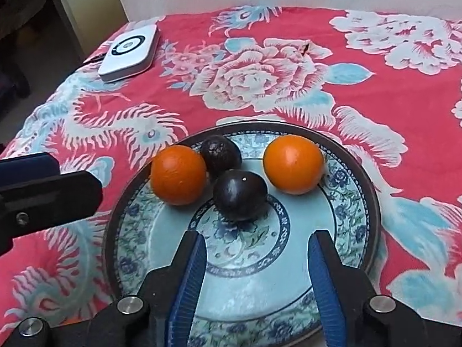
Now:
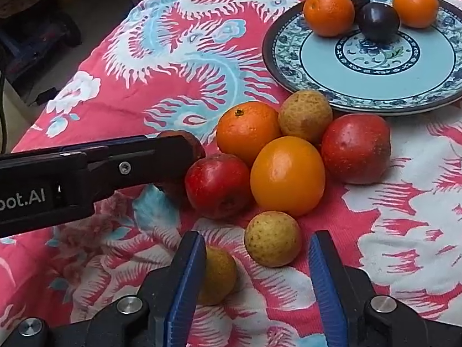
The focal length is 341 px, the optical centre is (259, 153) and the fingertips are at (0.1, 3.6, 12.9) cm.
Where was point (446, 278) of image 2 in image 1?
out of view
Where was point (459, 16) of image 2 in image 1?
[354, 172]
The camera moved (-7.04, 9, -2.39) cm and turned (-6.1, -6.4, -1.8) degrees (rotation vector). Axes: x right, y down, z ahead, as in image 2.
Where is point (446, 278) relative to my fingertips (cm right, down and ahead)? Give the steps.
Match in image 1: out of view, so can't triangulate
Depth ≈ 11.4 cm
Right of the camera ≈ 7.4 cm
Down from the camera ≈ 5.0 cm
Offset = (right, down, depth) − fingertips = (7.4, 5.0, 11.4) − (0.1, 3.6, 12.9) = (7.3, 1.4, -1.5) cm
Between the fingers? no
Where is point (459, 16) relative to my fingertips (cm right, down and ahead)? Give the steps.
Match in image 1: (354, 172)
Lens distortion: too large to triangulate
Depth ≈ 19.6 cm
Right of the camera ≈ 14.1 cm
Down from the camera ≈ -9.6 cm
Offset = (right, down, depth) − fingertips = (14.1, -9.6, 19.6) − (0.1, 3.6, 12.9) = (14.0, -13.2, 6.7) cm
Between the fingers? no
